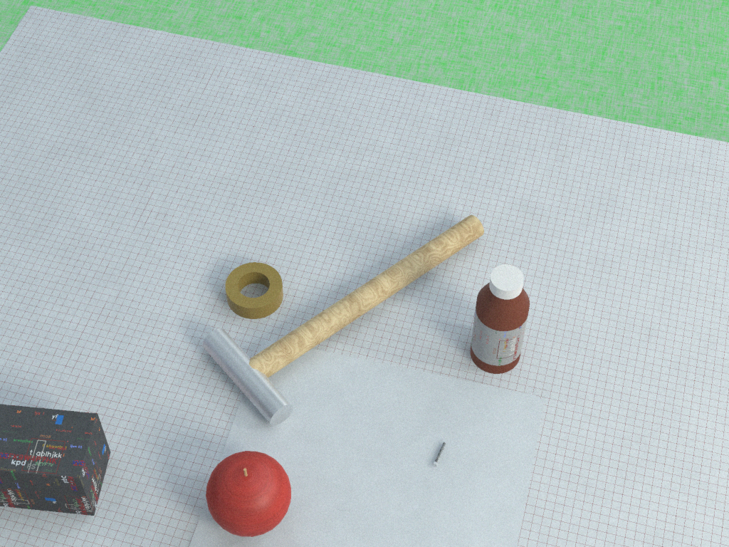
Checking: how far is the spot at column 65, row 209 from my camera right now (centimeters)?

131.6

Give me the depth of the hammer located at column 328, row 323. Report lengths in centimeters.

119.9

Quick check: how far is the spot at column 65, row 209 from the hammer located at column 328, row 323 (centimeters)?

32.9

What depth does the camera see the bottle located at column 500, row 321 at (centimeters)?

112.4

